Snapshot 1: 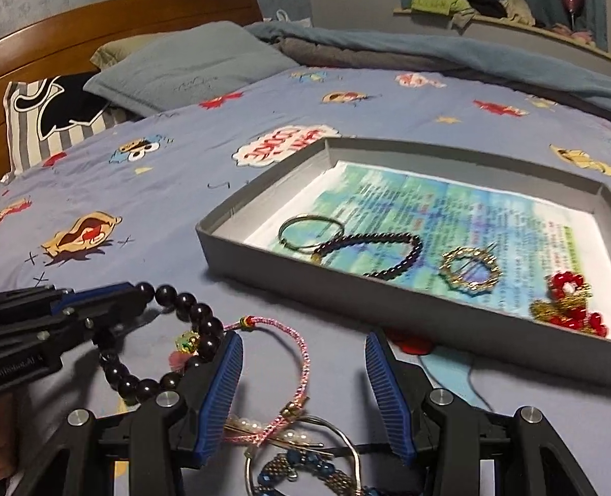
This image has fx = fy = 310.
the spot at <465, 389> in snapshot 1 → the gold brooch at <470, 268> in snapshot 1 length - 8.6 centimetres.
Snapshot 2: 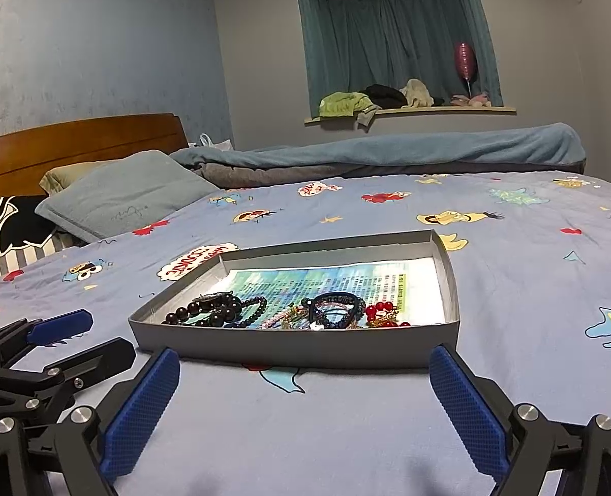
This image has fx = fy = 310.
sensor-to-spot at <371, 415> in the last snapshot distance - 15.7 centimetres.
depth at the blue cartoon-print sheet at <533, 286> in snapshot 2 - 24.0 centimetres.
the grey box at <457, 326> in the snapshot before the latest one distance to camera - 12.3 centimetres.
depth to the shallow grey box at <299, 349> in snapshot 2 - 20.8 centimetres.
